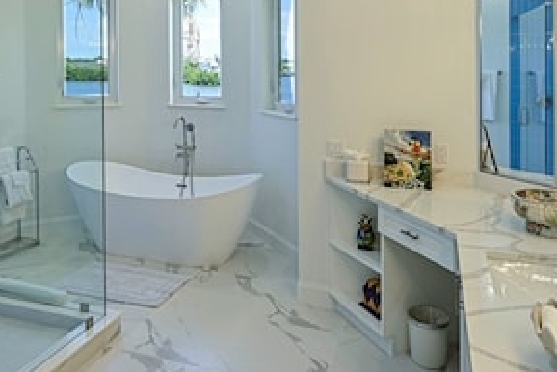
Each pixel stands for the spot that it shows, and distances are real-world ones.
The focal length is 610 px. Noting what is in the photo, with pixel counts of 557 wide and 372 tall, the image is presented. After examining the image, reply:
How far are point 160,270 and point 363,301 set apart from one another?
5.13 feet

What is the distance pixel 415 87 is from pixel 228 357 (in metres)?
1.83

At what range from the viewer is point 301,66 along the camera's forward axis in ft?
12.2

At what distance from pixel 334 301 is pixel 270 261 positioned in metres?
1.02

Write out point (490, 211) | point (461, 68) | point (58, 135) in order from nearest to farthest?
point (490, 211) < point (461, 68) < point (58, 135)

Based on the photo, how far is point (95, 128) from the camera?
4.32 metres

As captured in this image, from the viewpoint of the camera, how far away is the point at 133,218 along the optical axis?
4468mm

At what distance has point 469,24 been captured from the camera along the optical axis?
3.51 metres

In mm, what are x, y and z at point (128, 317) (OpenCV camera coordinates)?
(-927, 795, 3679)

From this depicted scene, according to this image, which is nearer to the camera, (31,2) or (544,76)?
(544,76)

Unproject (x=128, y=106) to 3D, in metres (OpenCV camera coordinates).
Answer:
(-1.39, -0.73, 5.42)

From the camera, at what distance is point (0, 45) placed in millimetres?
4080

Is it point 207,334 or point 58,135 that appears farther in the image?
point 58,135

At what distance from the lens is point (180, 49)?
545 centimetres

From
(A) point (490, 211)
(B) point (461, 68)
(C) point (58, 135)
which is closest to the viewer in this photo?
(A) point (490, 211)

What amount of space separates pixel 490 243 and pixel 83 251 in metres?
2.73

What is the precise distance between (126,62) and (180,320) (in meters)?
2.69

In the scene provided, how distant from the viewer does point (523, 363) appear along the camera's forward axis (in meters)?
1.48

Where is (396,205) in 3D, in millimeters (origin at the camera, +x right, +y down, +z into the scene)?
(557, 85, 3122)

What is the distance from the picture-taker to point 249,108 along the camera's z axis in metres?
5.24

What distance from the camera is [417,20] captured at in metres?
3.55

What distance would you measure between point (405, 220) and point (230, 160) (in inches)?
101
